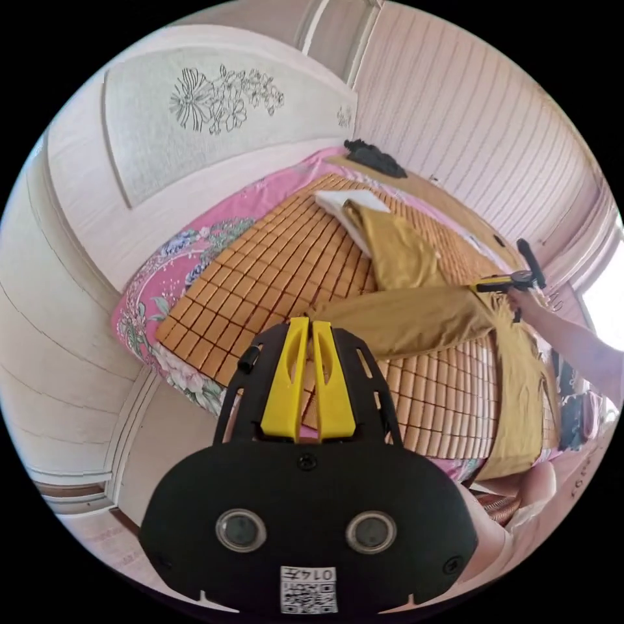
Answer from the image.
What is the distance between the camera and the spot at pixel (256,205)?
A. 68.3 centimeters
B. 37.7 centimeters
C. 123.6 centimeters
B. 37.7 centimeters
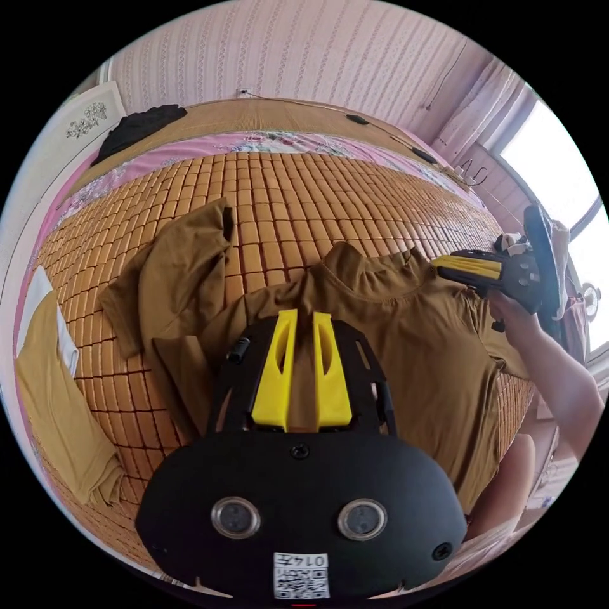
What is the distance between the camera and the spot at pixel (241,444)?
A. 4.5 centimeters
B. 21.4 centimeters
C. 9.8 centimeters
A. 4.5 centimeters
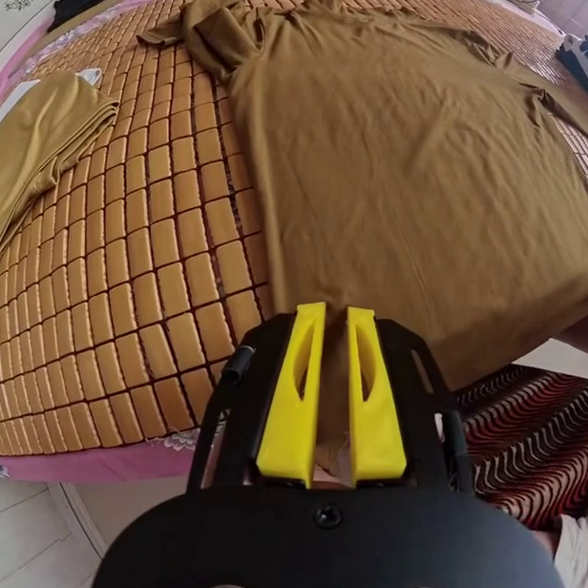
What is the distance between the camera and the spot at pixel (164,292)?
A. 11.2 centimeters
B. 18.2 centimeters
B. 18.2 centimeters
